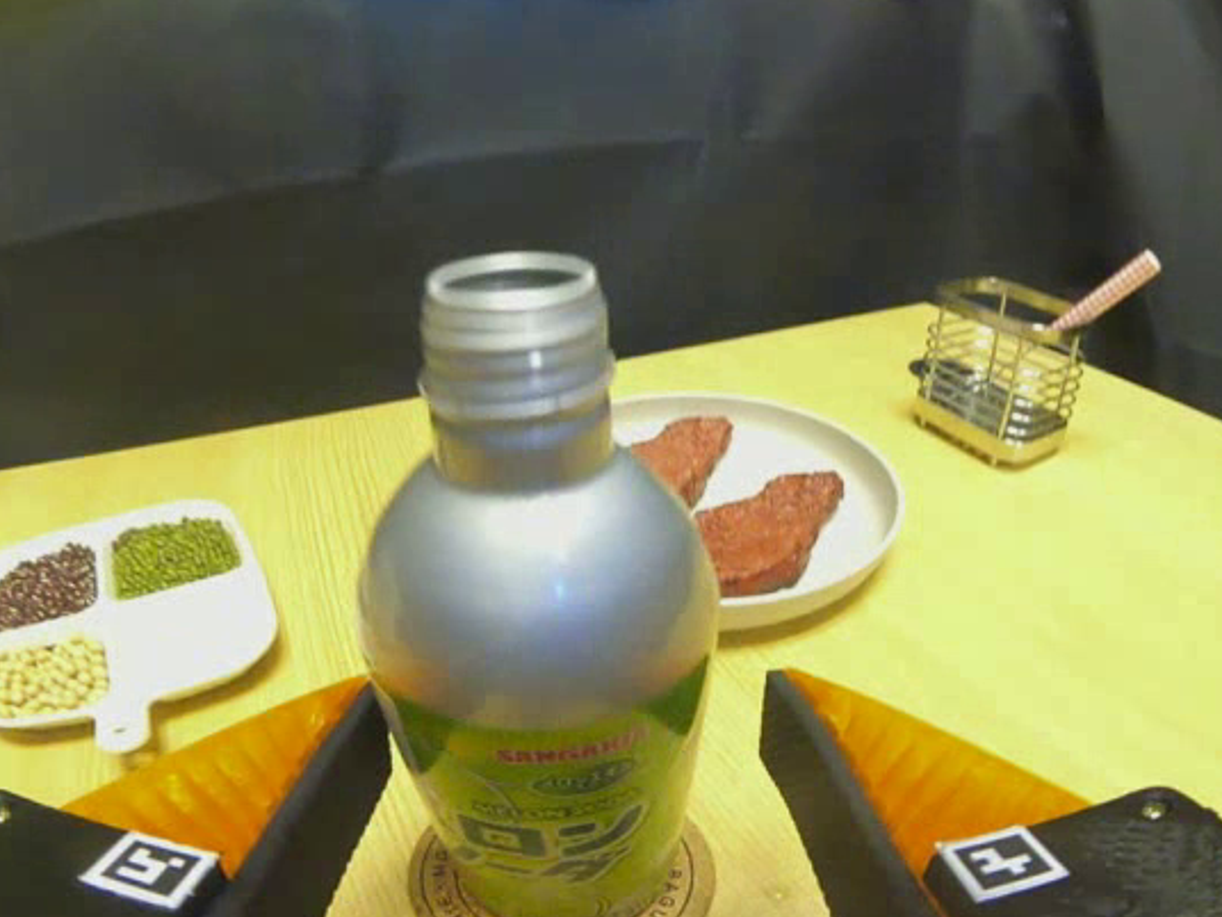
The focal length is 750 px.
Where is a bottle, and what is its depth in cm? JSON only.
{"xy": [532, 591], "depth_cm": 9.6}
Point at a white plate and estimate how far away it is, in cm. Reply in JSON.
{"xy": [787, 443], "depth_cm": 39.6}
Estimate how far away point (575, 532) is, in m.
0.100
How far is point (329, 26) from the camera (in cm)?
42.7
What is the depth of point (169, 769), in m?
0.095
